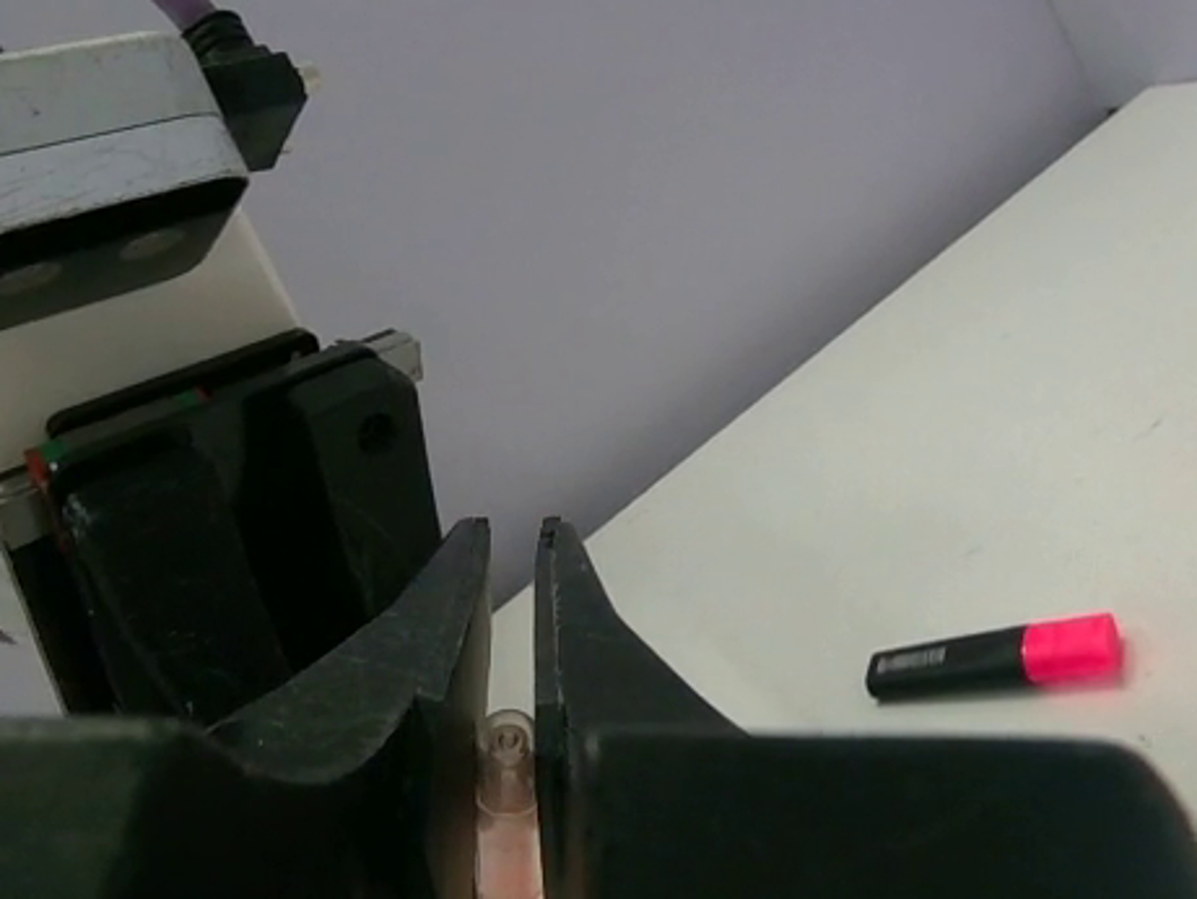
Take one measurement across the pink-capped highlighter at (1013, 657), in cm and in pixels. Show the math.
True size ~ 10.3 cm
Endpoints: (865, 679), (1122, 642)
Size in the image = sqrt((1122 - 865)**2 + (679 - 642)**2) = 260 px
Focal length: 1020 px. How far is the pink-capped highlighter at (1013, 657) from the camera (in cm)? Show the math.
Distance = focal length * true size / size in the image = 1020 * 10.3 / 260 = 40.4 cm
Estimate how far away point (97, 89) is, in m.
0.13
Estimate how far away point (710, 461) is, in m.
0.71
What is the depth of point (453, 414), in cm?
77.0
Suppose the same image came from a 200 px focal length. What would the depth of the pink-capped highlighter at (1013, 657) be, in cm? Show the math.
Distance = focal length * true size / size in the image = 200 * 10.3 / 260 = 7.9 cm
